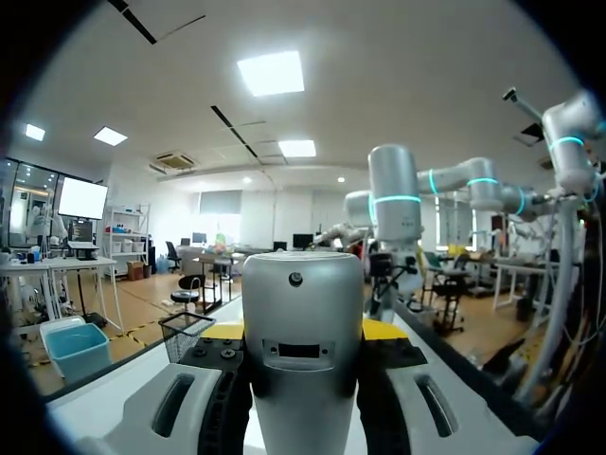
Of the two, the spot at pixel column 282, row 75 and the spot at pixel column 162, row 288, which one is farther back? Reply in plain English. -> Comparing the spot at pixel column 282, row 75 with the spot at pixel column 162, row 288, the object at greater depth is the spot at pixel column 162, row 288.
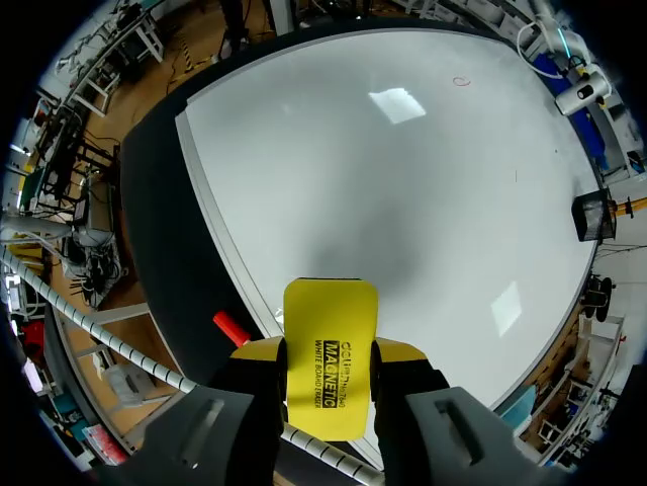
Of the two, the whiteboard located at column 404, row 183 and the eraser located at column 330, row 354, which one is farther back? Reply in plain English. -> Comparing the whiteboard located at column 404, row 183 with the eraser located at column 330, row 354, the object at greater depth is the whiteboard.
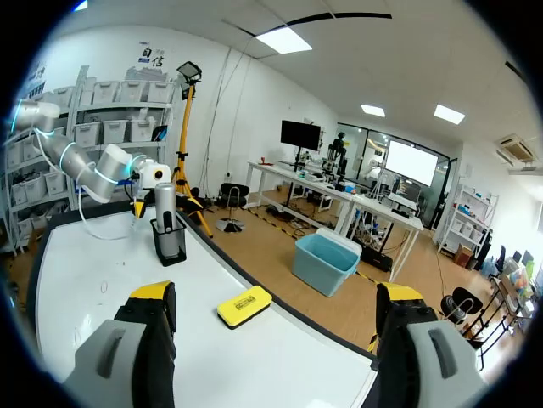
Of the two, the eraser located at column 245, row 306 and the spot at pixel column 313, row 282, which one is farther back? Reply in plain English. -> Comparing the eraser located at column 245, row 306 with the spot at pixel column 313, row 282, the object at greater depth is the spot at pixel column 313, row 282.
